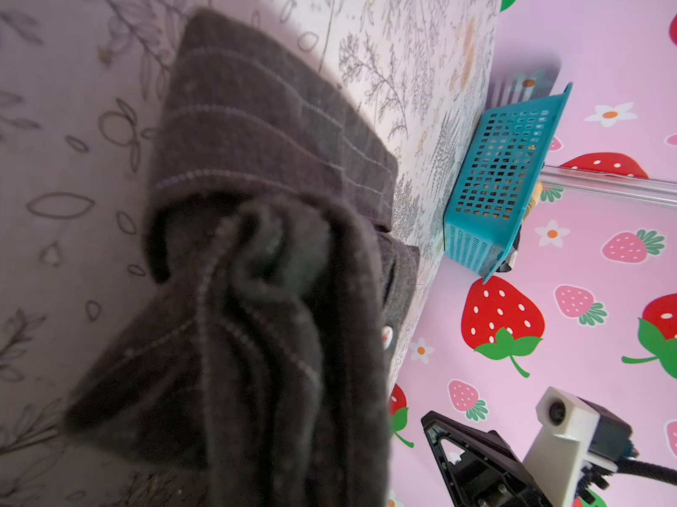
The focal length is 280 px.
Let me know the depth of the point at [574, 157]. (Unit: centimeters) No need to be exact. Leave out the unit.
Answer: 68
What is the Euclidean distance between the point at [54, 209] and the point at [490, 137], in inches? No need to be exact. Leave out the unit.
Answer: 22
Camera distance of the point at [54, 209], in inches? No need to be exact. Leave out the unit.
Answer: 2
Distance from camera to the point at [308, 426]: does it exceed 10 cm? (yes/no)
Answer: no
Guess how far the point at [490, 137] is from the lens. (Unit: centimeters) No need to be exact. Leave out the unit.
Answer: 51
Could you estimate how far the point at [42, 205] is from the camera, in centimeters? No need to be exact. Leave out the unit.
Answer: 5
